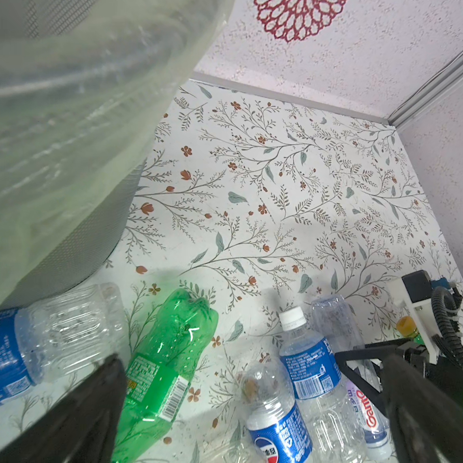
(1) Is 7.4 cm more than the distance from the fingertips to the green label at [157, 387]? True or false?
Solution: False
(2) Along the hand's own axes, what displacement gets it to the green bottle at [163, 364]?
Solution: Left: 8.7 cm, down: 12.9 cm and forward: 9.8 cm
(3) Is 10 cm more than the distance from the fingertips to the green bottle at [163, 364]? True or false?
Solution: False
